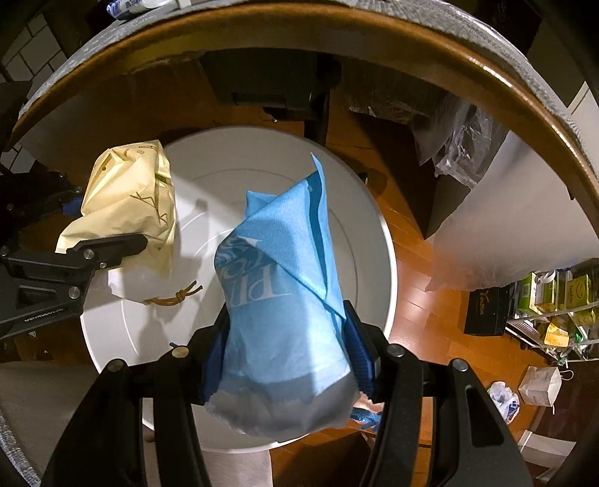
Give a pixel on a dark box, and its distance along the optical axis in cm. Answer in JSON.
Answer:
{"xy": [270, 82], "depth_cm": 12.4}

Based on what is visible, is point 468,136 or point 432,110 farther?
point 432,110

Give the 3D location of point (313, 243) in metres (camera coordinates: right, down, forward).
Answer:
(0.010, -0.004, 0.095)

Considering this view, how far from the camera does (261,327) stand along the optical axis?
3.13 inches

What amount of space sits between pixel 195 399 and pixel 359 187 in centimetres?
15.8

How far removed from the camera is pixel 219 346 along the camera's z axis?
81 millimetres

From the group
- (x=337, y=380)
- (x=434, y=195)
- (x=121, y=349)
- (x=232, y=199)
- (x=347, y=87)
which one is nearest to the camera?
(x=337, y=380)

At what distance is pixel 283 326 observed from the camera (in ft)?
0.256

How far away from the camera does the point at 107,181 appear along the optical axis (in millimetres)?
97

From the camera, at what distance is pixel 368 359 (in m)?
0.071

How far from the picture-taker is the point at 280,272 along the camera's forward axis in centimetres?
8.7

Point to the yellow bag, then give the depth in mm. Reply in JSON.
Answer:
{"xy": [131, 195], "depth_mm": 97}

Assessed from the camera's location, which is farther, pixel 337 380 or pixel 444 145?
pixel 444 145

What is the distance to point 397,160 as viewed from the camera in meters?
0.989

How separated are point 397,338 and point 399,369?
0.910 metres

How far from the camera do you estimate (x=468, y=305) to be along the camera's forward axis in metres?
0.843

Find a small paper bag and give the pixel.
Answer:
(541, 386)

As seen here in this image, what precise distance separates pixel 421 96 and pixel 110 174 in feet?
2.097

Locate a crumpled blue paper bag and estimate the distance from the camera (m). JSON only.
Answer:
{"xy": [285, 285], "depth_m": 0.084}

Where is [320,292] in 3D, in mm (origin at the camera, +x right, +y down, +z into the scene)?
(12, 15, 85)

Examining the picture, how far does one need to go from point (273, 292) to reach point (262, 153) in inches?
6.37
